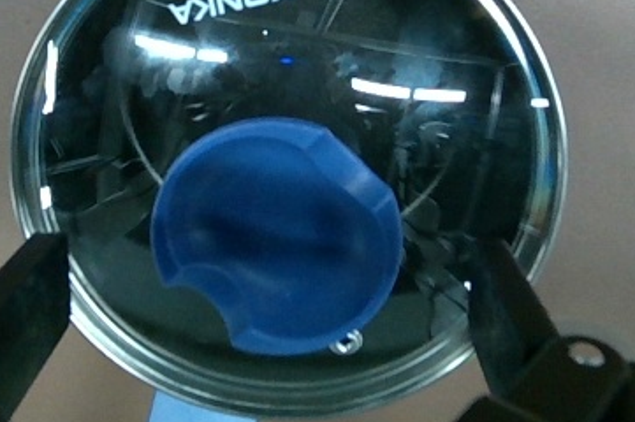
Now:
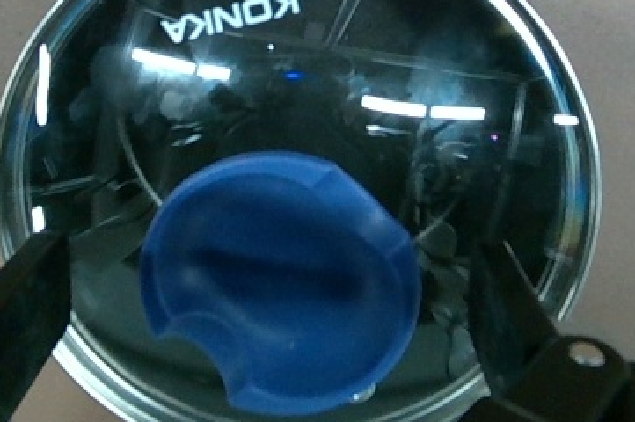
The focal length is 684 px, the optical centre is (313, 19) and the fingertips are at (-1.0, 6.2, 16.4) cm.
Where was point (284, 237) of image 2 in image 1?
[282, 195]
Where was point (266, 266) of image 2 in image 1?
[264, 223]
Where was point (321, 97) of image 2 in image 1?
[312, 78]
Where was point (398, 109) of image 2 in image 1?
[384, 92]
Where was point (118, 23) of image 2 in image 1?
[124, 9]
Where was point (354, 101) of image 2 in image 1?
[343, 78]
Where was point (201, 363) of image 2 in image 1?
[203, 323]
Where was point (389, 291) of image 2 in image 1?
[375, 242]
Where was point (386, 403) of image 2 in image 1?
[374, 361]
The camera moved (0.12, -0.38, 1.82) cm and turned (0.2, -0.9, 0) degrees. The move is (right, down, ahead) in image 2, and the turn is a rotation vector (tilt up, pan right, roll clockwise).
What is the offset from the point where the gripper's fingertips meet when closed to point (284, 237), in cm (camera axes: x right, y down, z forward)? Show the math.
In image 1: (282, 195)
Lens distortion: small
Corrected for the turn = (282, 195) rotated by (-0.2, 0.9, 0) degrees = (293, 197)
Shift in y = 197 − 237 = -40 px
Pixels from centre = 197 − 19 = 178 px
Depth = (focal length × move down − pixels from centre × move ahead) ÷ shift = (684 × (-0.38) − 178 × 1.82) ÷ (-40) = (-259.92 − 323.96) ÷ (-40) = -583.88 ÷ (-40) = 14.6 cm
Right of the camera = (x − centre x) × depth ÷ focal length = (284 − 313) × 14.6 ÷ 684 = -0.6 cm
Down from the camera = (y − centre y) × depth ÷ focal length = (237 − 19) × 14.6 ÷ 684 = 4.7 cm
Offset = (right, down, depth) − fingertips = (-0.6, 4.7, 14.6) − (-1.0, 6.2, 16.4) = (0.4, -1.5, -1.8) cm
Would the fingertips close on that exact spot? maybe
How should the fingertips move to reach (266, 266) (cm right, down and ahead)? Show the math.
In image 1: (264, 223)
Lens distortion: small
Corrected for the turn = (264, 223) rotated by (-0.2, 0.9, 0) degrees = (275, 225)
Shift in y = 225 − 266 = -41 px
Pixels from centre = 225 − 19 = 206 px
Depth = (focal length × move down − pixels from centre × move ahead) ÷ shift = (684 × (-0.38) − 206 × 1.82) ÷ (-41) = (-259.92 − 374.92) ÷ (-41) = -634.84 ÷ (-41) = 15.5 cm
Right of the camera = (x − centre x) × depth ÷ focal length = (266 − 313) × 15.5 ÷ 684 = -1.1 cm
Down from the camera = (y − centre y) × depth ÷ focal length = (266 − 19) × 15.5 ÷ 684 = 5.6 cm
Offset = (right, down, depth) − fingertips = (-1.1, 5.6, 15.5) − (-1.0, 6.2, 16.4) = (-0.1, -0.6, -0.9) cm
Would the fingertips close on that exact spot? yes
